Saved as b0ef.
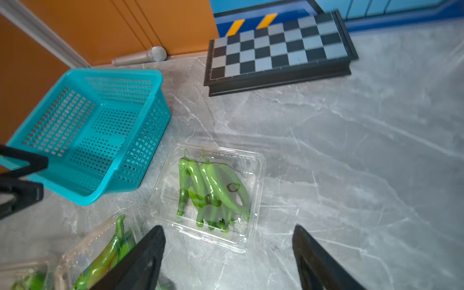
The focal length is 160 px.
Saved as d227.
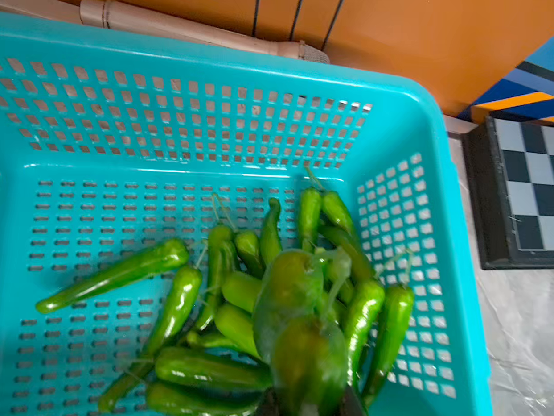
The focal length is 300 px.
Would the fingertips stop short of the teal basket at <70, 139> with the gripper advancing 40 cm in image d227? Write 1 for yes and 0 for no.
0
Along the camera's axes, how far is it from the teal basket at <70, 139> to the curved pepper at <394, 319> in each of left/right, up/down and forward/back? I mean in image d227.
23.7 cm to the right; 12.3 cm down; 0.6 cm back
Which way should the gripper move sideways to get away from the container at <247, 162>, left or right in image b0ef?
left
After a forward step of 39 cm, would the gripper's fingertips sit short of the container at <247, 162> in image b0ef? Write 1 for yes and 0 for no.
0
